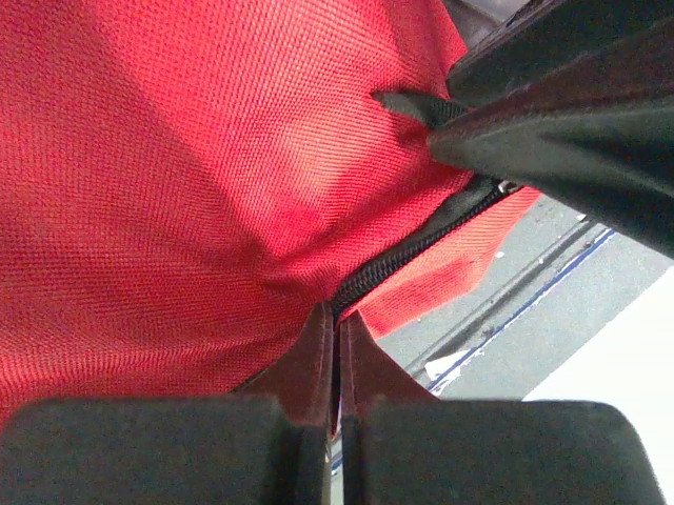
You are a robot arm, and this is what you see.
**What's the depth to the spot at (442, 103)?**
~5.1 inches

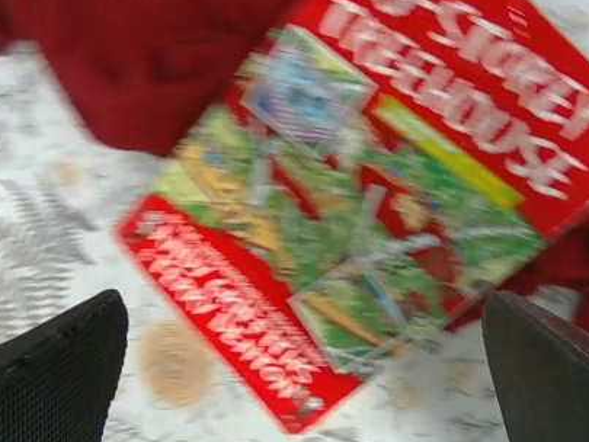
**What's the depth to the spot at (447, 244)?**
~9.5 inches

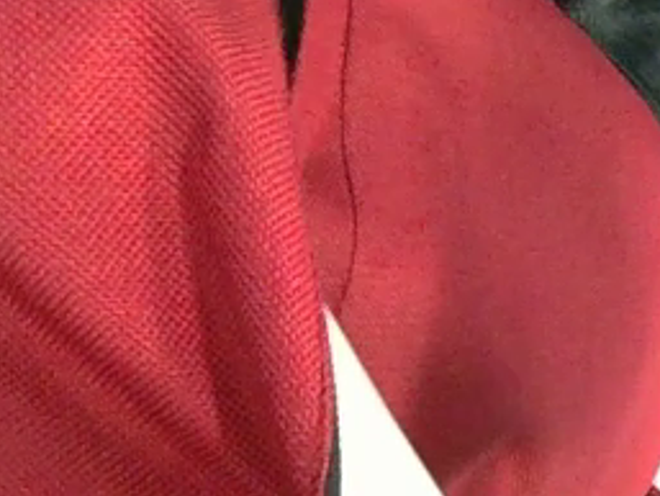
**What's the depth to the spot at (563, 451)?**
~10.3 inches

